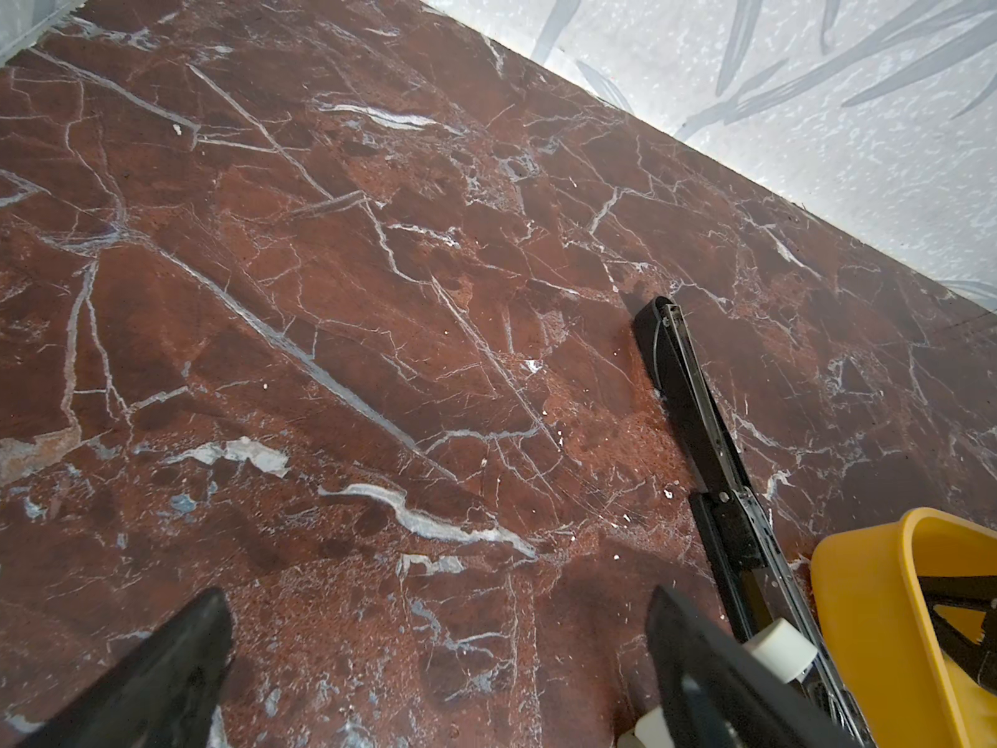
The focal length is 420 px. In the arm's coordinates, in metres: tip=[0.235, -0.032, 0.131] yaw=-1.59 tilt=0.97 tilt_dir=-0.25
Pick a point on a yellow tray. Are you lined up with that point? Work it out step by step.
Yellow tray: at (923, 705)
Going straight down, the gripper lands at: (347, 608)
Offset right in the picture ~ 0.298 m
Offset up in the picture ~ -0.045 m
Picture right, in the arm's axes = (cos(yaw), sin(yaw)) = (cos(-1.59), sin(-1.59)) = (-0.019, -1.000)
Picture up, in the arm's axes = (-sin(yaw), cos(yaw)) = (1.000, -0.019)
Move = offset right * picture right + offset up * picture up = 0.298 * (-0.019, -1.000) + (-0.045) * (1.000, -0.019) = (-0.051, -0.297) m
New position = tip + move = (0.235, -0.032) + (-0.051, -0.297) = (0.184, -0.329) m
Length of the move = sqrt((-0.051)**2 + (-0.297)**2) = 0.301 m
Lined up (within 0.02 m)? 0.301 >= 0.02, so no
